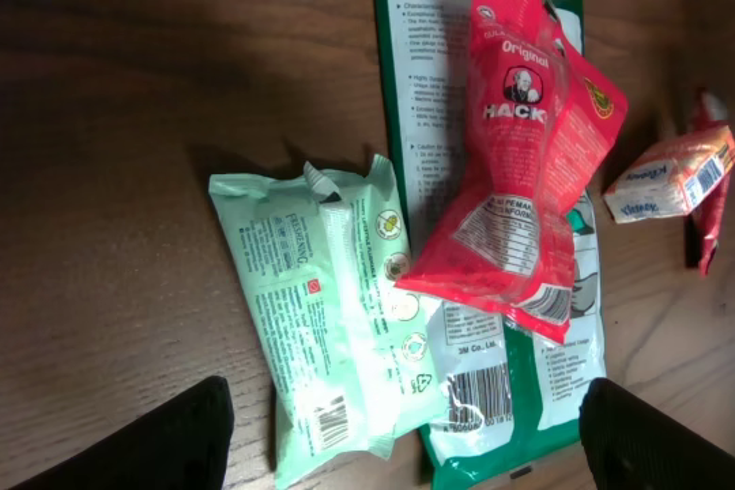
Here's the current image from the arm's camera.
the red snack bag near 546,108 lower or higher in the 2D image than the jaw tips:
higher
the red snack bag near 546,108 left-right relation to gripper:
right
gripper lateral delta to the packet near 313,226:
left 0.035 m
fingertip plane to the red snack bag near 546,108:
0.123 m
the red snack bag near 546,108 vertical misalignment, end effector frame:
up 0.042 m
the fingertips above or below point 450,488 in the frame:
above
